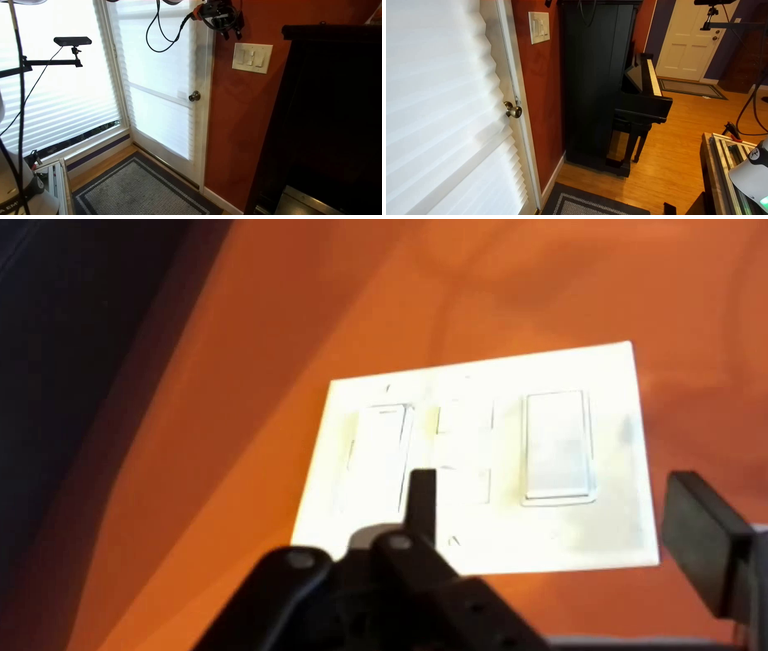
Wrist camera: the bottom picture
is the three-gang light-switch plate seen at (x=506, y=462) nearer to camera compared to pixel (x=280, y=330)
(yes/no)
yes
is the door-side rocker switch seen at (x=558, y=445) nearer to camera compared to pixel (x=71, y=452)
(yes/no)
yes
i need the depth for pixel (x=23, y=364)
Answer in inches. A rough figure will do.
I'd estimate 13in.
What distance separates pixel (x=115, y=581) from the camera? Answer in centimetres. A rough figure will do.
About 33cm.
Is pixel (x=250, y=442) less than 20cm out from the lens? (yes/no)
no
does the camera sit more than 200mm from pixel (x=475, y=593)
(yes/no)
no
